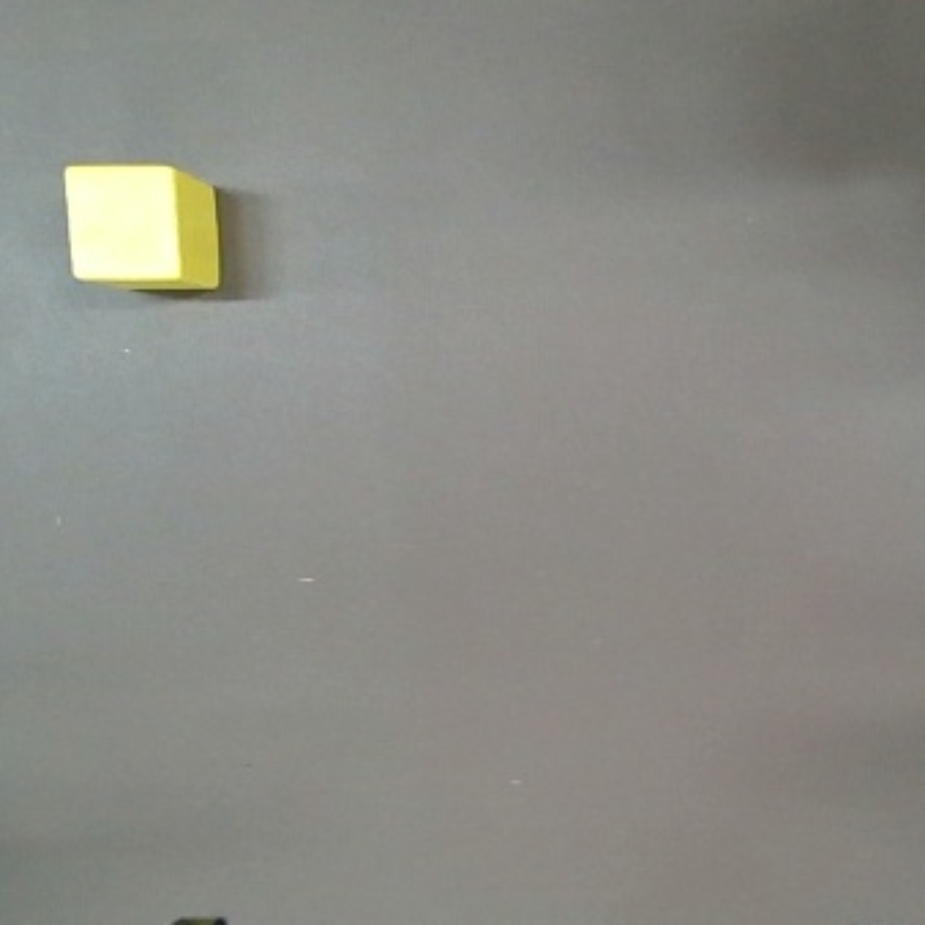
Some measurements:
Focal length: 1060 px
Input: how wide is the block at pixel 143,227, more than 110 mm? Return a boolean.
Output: false
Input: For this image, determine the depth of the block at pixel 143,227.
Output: 18.3 in
